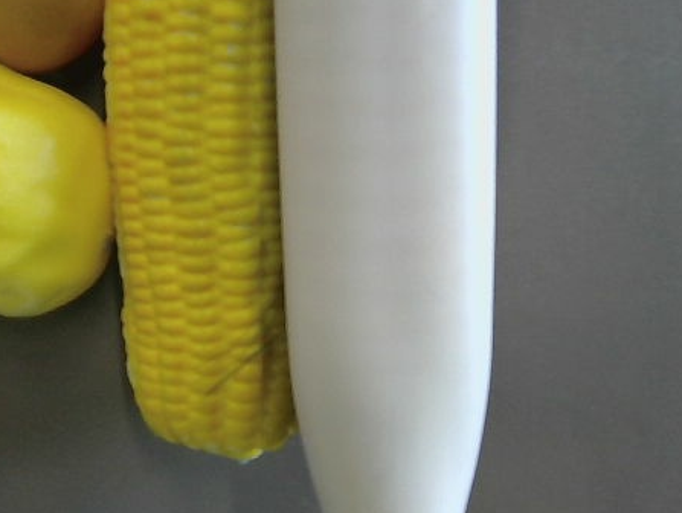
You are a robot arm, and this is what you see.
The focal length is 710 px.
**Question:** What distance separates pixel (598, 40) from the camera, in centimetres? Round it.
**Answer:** 19 cm, roughly.

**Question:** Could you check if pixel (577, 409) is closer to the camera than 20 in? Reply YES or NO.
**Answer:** YES

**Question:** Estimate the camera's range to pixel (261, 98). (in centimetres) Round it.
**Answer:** 13 cm, roughly.

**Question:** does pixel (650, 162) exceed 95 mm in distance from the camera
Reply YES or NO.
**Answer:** YES

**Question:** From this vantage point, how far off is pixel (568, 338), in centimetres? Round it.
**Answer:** Close to 22 cm.

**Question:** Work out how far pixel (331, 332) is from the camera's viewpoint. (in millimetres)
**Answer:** About 111 mm from the camera.

